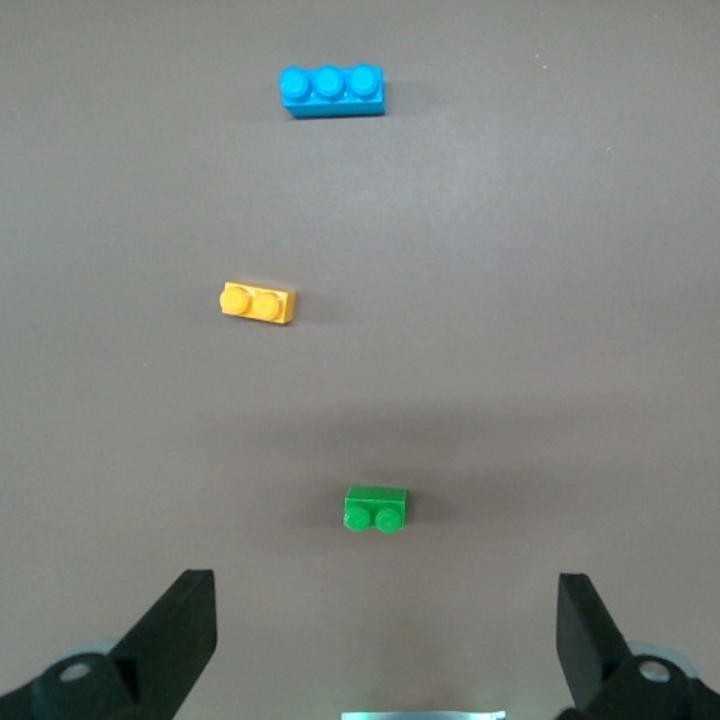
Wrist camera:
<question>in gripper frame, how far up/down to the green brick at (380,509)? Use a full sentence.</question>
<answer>The up/down move of the end effector in its own frame that lines it up with the green brick at (380,509) is 122 mm down.</answer>
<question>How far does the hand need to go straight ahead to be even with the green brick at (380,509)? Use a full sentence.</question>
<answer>Depth-wise, along the approach, the green brick at (380,509) lies in front of the fingers by 426 mm.</answer>
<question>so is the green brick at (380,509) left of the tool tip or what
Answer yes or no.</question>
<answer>yes</answer>
